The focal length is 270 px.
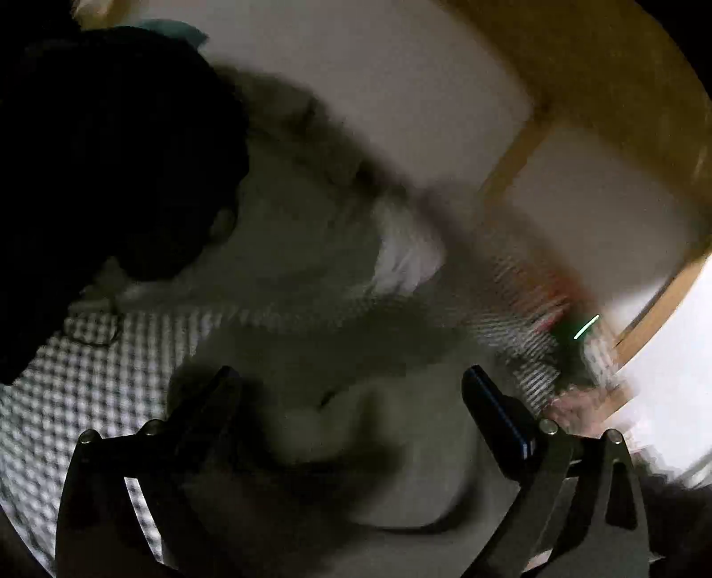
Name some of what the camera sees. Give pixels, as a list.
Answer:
- checked bed sheet (88, 377)
- large grey garment (356, 444)

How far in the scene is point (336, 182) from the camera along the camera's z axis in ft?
1.278

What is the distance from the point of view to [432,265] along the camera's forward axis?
50.7cm

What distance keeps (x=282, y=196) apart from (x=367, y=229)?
139 millimetres

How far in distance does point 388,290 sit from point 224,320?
10.46 inches

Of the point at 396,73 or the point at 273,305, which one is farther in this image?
the point at 396,73

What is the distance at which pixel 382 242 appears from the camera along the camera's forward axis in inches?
16.17

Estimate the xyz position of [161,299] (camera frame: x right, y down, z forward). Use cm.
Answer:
(-18.9, 0.3, 22.4)

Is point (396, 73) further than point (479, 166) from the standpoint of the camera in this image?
No

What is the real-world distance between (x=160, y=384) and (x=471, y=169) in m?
1.455

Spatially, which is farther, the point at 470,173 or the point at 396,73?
the point at 470,173

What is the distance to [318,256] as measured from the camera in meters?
0.339

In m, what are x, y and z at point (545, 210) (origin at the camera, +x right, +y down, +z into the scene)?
(0.973, -0.431, 1.078)

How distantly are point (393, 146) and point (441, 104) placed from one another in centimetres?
28.4

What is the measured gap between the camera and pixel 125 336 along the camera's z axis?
0.194 metres

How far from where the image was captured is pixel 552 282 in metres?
0.808

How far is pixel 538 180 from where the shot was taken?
108.3 cm

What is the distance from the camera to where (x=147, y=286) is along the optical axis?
0.206 meters
